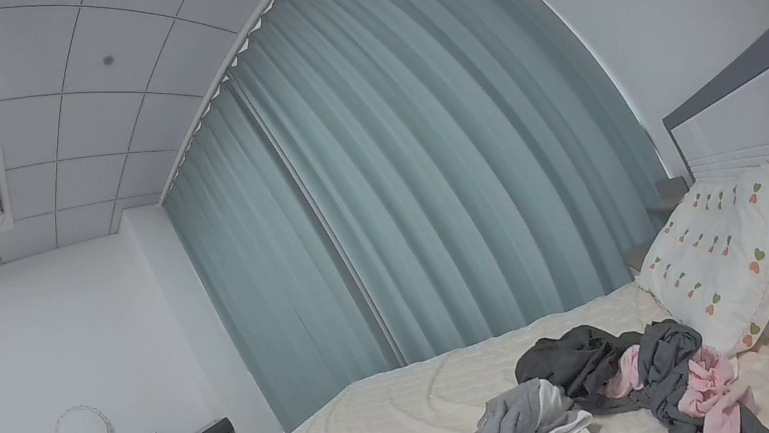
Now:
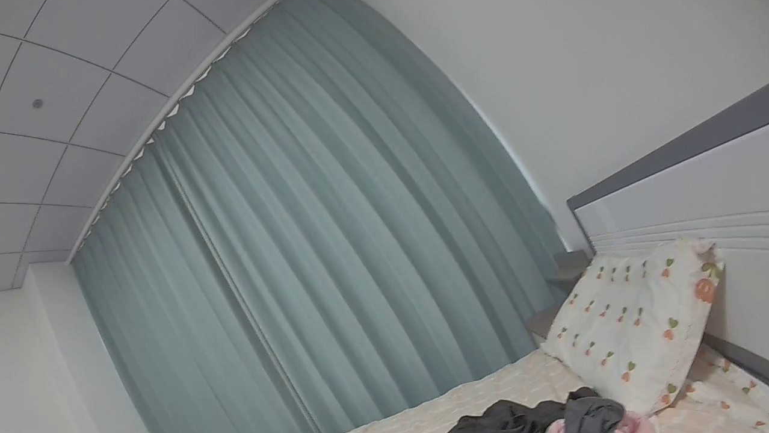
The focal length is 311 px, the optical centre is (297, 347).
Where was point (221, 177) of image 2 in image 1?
[299, 106]
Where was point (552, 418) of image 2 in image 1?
[629, 344]
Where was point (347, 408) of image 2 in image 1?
[429, 334]
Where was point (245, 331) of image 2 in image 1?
[333, 258]
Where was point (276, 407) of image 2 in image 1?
[362, 333]
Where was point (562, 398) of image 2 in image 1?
[644, 328]
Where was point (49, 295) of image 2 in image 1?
[144, 236]
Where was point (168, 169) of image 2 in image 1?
[247, 104]
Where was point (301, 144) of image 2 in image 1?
[378, 65]
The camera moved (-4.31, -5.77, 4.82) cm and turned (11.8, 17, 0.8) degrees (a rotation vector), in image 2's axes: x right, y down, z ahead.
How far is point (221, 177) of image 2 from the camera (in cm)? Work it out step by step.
Same point in image 1: (299, 106)
Lens distortion: too large to triangulate
Depth ≈ 183.8 cm
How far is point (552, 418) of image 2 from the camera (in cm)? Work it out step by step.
Same point in image 1: (629, 344)
Lens distortion: too large to triangulate
Depth ≈ 52.3 cm
